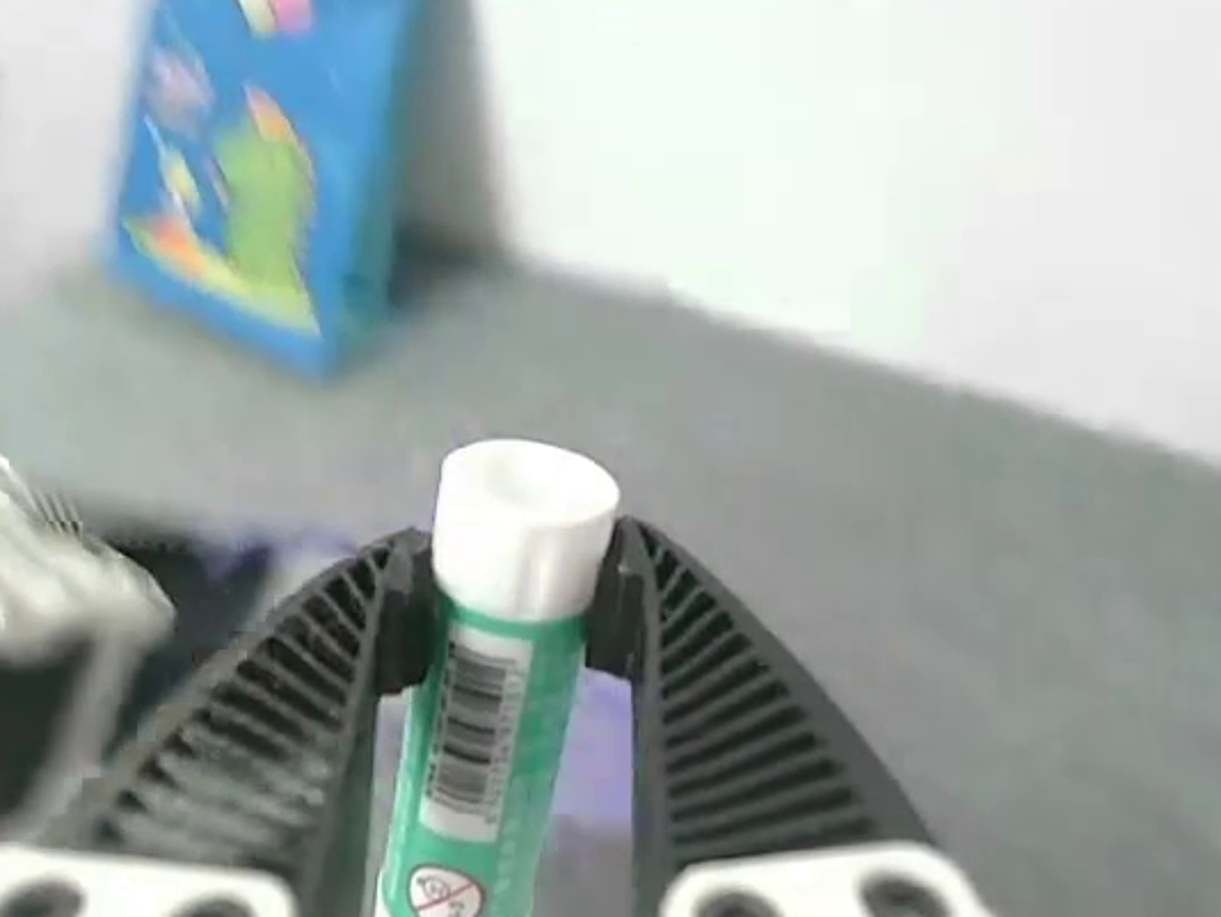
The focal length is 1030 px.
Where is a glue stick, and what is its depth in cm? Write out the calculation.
Location: (524, 511)
Endpoints: (426, 678), (571, 699)
Size in pixels = √((571 − 426)² + (699 − 678)²) = 147 px
Actual size ≈ 1.7 cm
Distance from the camera = focal length × actual size ÷ size in pixels = 1030 × 1.7 ÷ 147 = 11.9 cm
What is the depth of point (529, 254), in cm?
63.8
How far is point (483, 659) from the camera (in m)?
0.118
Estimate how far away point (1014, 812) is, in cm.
35.8
